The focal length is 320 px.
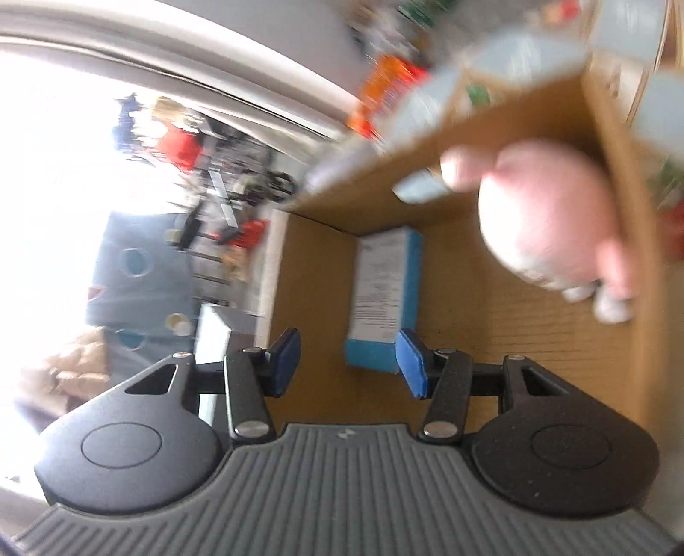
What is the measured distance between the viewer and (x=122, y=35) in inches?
37.89

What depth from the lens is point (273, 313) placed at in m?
0.278

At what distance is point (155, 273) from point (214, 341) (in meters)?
1.404

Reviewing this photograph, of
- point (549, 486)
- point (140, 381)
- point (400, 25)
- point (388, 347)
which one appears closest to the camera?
point (549, 486)

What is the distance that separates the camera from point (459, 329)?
259 millimetres

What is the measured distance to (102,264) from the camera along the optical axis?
1859 millimetres

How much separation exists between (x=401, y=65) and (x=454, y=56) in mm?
236

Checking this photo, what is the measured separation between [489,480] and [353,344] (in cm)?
26.9

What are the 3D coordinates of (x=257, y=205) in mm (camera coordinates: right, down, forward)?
(-601, -390, 2056)

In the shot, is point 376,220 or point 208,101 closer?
point 376,220

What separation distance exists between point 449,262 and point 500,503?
258 millimetres

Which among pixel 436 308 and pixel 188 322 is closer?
pixel 436 308

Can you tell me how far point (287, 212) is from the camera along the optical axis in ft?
1.013

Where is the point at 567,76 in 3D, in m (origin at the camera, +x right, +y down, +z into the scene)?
(0.120, -0.103, 0.122)

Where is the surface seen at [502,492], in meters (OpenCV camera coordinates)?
(0.025, 0.037, 0.038)

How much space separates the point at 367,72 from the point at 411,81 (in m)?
0.367

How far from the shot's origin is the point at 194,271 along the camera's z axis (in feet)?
7.557

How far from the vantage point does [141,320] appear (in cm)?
197.4

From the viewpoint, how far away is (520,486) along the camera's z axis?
1.51 inches

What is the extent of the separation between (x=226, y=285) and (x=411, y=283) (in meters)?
2.349

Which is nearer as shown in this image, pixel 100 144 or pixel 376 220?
pixel 376 220

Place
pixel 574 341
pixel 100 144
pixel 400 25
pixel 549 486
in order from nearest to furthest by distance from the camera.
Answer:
pixel 549 486 < pixel 574 341 < pixel 400 25 < pixel 100 144

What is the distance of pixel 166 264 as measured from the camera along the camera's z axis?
2.196m
